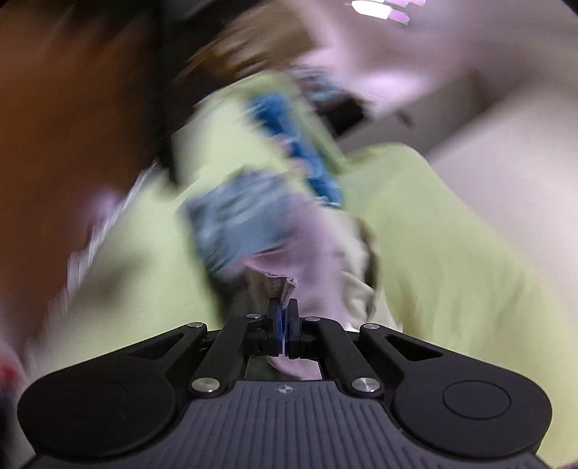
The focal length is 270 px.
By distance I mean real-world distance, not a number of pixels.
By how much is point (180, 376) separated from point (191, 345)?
0.013 meters

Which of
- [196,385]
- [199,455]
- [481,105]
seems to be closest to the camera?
[199,455]

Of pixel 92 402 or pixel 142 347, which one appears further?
pixel 142 347

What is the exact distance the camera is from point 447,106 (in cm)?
109.8

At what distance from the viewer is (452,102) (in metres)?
1.089

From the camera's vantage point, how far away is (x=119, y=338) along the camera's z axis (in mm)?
156

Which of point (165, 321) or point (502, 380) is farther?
point (165, 321)

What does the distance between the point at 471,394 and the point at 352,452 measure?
3.4 centimetres

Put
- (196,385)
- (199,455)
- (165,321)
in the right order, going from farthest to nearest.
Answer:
(165,321) > (196,385) > (199,455)

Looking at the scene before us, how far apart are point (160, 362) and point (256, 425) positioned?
3.5 centimetres

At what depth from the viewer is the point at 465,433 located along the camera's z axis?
3.6 cm

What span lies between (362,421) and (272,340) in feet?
0.187

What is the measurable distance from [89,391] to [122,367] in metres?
0.013

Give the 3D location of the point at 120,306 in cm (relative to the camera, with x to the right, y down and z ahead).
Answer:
(-13.0, 4.4, 17.5)

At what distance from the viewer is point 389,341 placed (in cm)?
8.5

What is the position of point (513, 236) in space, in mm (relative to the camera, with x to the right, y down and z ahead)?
(516, -28, 462)

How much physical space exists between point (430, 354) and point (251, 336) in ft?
0.207

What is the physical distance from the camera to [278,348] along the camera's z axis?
0.100 m

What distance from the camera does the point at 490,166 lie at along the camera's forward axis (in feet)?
2.600

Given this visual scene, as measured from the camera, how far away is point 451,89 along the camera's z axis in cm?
113.1

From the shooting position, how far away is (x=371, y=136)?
3.364 feet

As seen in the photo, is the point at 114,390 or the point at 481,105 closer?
the point at 114,390

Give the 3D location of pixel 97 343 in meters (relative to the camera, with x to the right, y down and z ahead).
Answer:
(-0.129, 0.064, 0.140)
